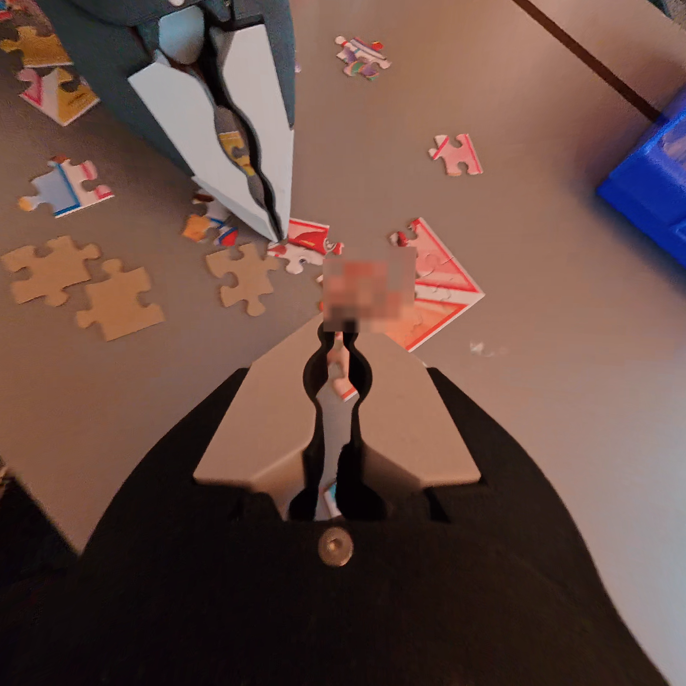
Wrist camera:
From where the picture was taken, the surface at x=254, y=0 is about 12 centimeters away.
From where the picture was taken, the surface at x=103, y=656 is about 4 centimeters away.
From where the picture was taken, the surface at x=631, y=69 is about 32 centimeters away.
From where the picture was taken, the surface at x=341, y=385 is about 19 centimeters away.
